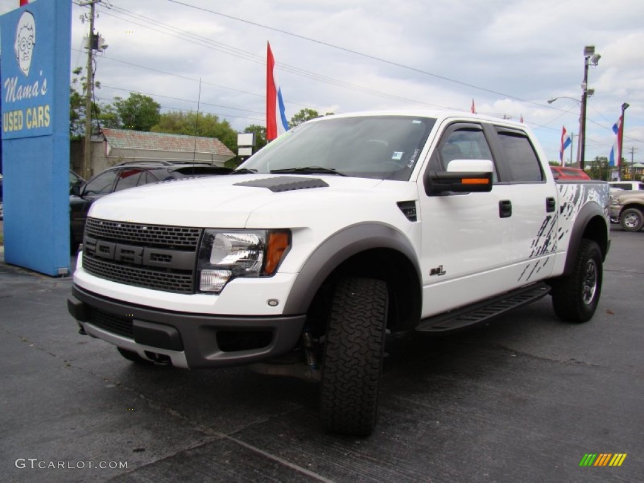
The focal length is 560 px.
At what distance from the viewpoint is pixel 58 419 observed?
3.18m

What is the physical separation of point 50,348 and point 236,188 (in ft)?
8.11

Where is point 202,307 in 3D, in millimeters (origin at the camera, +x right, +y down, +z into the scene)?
(-551, 304, 2588)

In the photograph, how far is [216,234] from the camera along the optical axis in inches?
104

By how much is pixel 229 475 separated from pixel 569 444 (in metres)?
1.76

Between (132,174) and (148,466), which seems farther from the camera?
(132,174)

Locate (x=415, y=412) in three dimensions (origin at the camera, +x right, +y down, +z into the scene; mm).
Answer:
(554, 1017, 3322)

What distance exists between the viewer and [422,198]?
11.3ft

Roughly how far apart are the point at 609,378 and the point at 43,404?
3.78m

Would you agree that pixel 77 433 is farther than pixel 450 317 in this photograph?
No

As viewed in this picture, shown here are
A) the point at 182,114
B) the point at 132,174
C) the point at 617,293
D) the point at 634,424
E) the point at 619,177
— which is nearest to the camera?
the point at 634,424

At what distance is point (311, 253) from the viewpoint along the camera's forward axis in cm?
269

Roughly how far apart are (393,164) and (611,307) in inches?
163

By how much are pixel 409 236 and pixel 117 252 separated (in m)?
1.62

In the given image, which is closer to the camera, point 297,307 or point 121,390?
point 297,307

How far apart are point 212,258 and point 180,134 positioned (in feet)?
195

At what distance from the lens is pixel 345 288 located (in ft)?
9.50

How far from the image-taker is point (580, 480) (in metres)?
2.59

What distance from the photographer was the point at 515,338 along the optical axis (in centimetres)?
505

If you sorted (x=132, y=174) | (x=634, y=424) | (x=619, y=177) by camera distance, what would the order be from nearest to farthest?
(x=634, y=424) < (x=132, y=174) < (x=619, y=177)

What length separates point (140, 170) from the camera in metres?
8.33

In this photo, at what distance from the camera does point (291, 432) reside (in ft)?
9.98

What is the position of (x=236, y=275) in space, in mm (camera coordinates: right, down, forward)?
(-405, 159, 2643)
